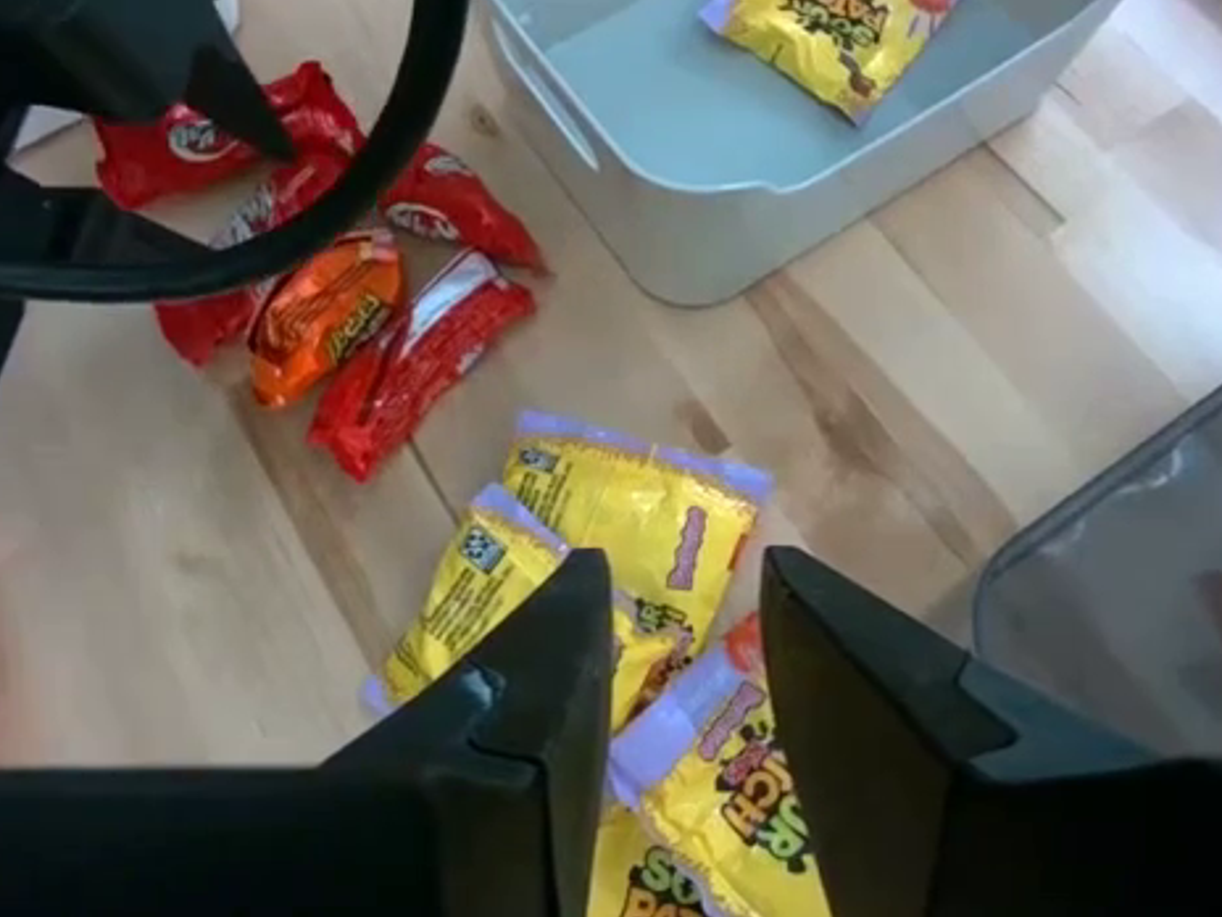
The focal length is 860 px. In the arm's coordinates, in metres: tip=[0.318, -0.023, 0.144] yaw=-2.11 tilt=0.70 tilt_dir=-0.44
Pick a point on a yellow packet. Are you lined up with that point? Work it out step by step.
Yellow packet: pixel (844, 30)
Where the gripper would land if lowered vertically: (707, 679)
Offset right in the image ≈ 0.055 m
Offset up in the image ≈ 0.227 m
Image right, in the arm's axes = (cos(yaw), sin(yaw)) = (cos(-2.11), sin(-2.11)) = (-0.513, -0.858)
Image up, in the arm's axes = (-sin(yaw), cos(yaw)) = (0.858, -0.513)
Move = offset right * image right + offset up * image up = 0.055 * (-0.513, -0.858) + 0.227 * (0.858, -0.513) = (0.167, -0.164) m
New position = tip + move = (0.318, -0.023) + (0.167, -0.164) = (0.485, -0.187) m
Distance to move = sqrt(0.167^2 + (-0.164)^2) = 0.234 m
Lined up (within 0.02 m)? 0.234 >= 0.02, so no
